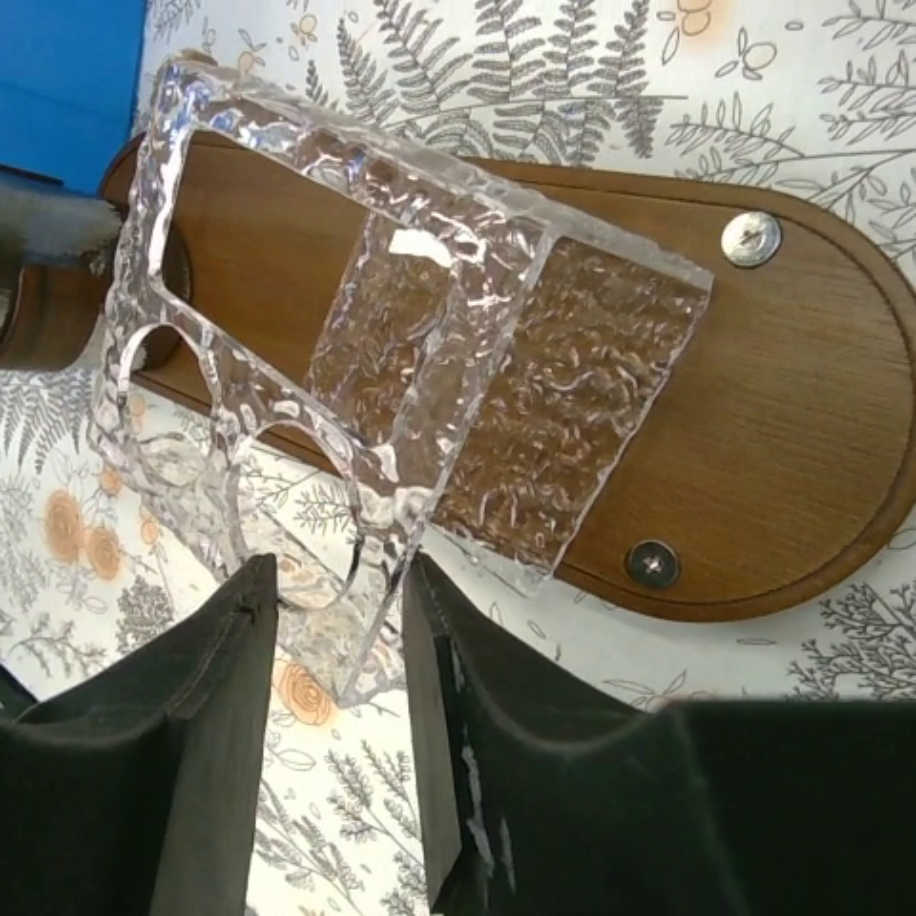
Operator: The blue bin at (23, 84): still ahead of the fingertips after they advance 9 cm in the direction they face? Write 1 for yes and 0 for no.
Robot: 1
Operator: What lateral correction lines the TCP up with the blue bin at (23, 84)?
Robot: Left: 13.1 cm
